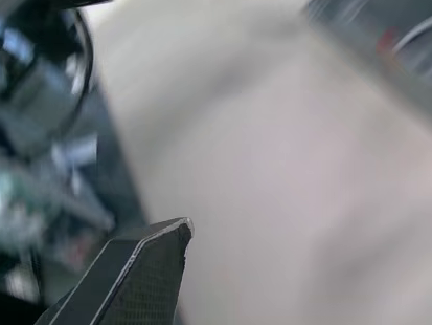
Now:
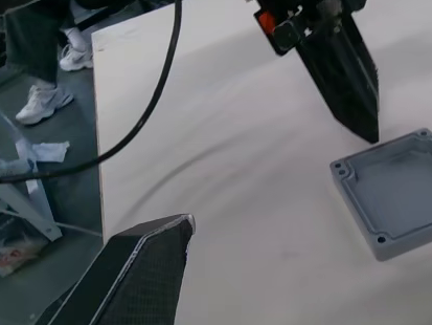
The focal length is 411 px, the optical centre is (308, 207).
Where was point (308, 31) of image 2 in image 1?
out of view
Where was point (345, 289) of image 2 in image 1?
[334, 107]
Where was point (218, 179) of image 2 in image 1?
[206, 67]
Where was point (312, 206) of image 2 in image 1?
[293, 54]
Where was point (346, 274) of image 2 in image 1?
[333, 95]
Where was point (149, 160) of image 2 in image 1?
[144, 76]
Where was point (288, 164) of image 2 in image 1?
[265, 30]
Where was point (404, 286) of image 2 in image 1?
[386, 85]
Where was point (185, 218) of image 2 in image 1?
on the gripper
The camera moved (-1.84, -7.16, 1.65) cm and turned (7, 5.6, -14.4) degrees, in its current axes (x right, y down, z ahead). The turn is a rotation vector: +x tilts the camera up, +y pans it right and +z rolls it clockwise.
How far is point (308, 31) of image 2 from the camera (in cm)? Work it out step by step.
Match in image 1: out of view, so can't triangulate
Depth by eye ≈ 22.9 cm
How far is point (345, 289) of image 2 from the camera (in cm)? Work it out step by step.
Match in image 1: (334, 107)
Lens distortion: small
Without the rotation = (334, 107) rotated by (-7, -5.6, 14.4) degrees = (311, 163)
Parallax in y = 163 − 289 = -126 px
Pixels from centre = 163 − 207 = -44 px
Depth = (focal length × move down − pixels from centre × move ahead) ÷ parallax = (411 × (-7.16) − (-44) × 1.65) ÷ (-126) = (-2942.76 − (-72.6)) ÷ (-126) = -2870.16 ÷ (-126) = 22.8 cm
